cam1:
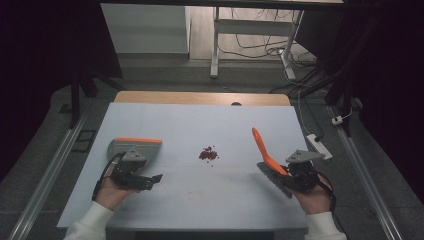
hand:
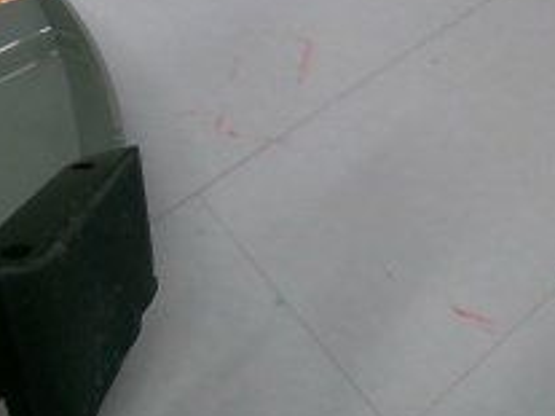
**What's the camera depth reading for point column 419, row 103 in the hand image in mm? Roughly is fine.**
About 195 mm.

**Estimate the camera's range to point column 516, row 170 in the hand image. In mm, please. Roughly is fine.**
About 184 mm.

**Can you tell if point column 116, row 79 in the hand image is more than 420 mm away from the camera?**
No.

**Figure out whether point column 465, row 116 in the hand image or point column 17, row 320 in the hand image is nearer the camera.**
Point column 17, row 320 in the hand image.

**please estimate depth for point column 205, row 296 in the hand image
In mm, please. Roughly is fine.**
About 169 mm.

